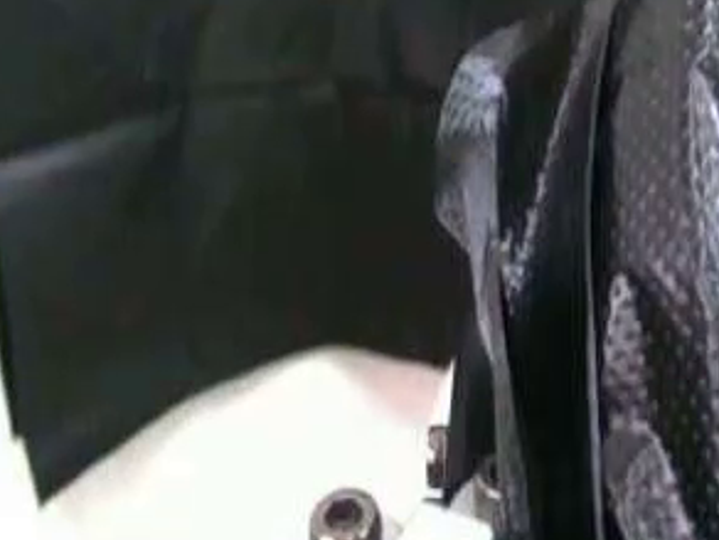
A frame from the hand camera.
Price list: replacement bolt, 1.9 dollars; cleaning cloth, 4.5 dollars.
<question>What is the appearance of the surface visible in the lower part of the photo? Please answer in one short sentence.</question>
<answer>The surface is bright white and looks plain.</answer>
<question>Could you figure out which of the spot at (215, 486) and the spot at (279, 146) is farther away?</question>
<answer>the spot at (215, 486)</answer>
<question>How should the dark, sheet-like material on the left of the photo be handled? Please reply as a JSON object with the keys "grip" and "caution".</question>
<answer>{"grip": "pinch gently at a free edge", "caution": "avoid snagging it on nearby hardware"}</answer>
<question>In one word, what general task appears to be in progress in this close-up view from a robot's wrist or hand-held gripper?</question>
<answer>Handling</answer>
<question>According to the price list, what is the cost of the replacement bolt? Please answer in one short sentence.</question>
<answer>The replacement bolt costs 1.9 dollars.</answer>
<question>What distance is the spot near (638, 309) from the camera at? (Unit: inches)</question>
<answer>3.3 in</answer>
